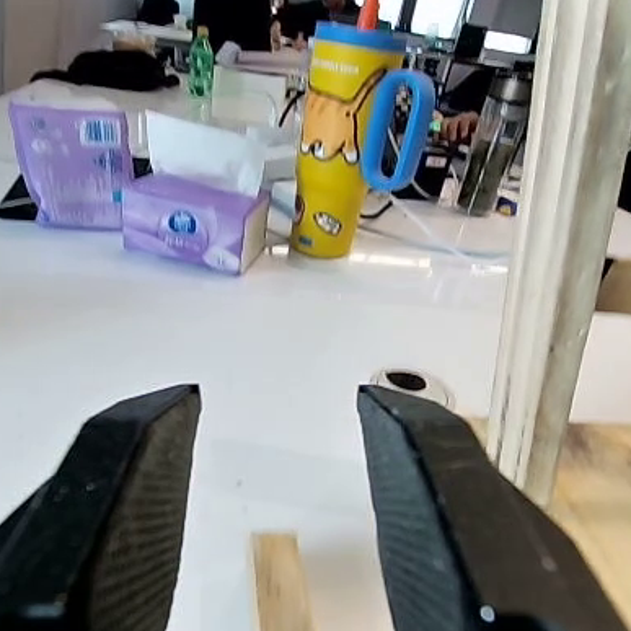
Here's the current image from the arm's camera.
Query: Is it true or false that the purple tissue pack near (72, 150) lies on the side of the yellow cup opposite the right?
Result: true
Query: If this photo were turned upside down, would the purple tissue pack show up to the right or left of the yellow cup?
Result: right
